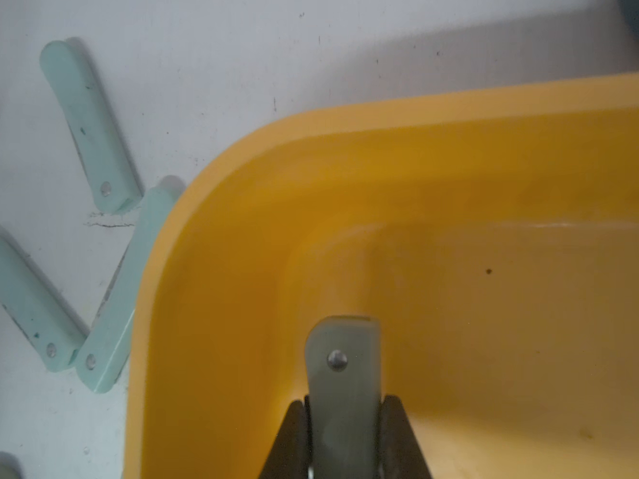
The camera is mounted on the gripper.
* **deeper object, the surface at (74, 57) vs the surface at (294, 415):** The surface at (74, 57).
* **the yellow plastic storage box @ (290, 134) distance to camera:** 0.072 meters.
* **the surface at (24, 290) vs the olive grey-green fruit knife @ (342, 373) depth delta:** 0.079 meters.
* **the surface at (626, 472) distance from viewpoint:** 0.106 meters.
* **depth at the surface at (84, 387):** 0.156 meters.
